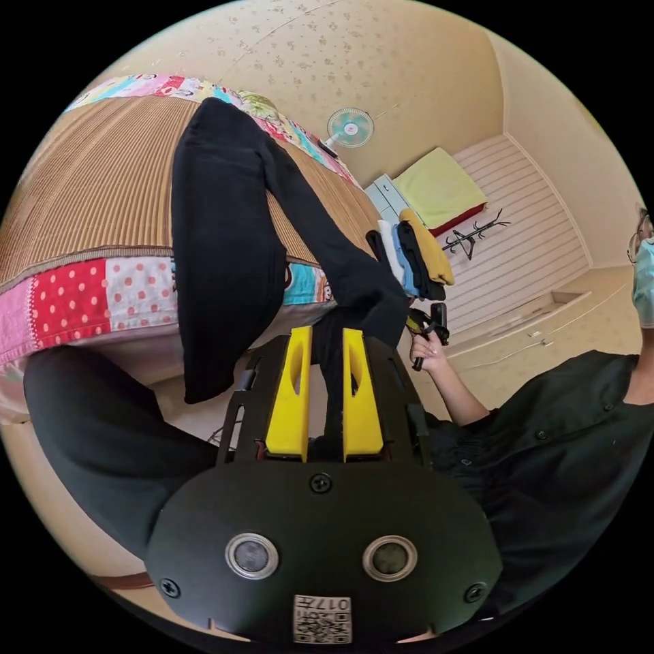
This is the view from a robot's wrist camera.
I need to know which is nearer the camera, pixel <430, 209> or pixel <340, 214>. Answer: pixel <340, 214>
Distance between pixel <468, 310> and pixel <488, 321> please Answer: approximately 316 mm
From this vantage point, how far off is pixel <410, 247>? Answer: approximately 744 mm
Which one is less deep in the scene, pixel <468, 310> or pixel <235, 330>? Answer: pixel <235, 330>
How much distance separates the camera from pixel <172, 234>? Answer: approximately 190 mm
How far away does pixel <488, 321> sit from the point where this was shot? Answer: approximately 2051 mm
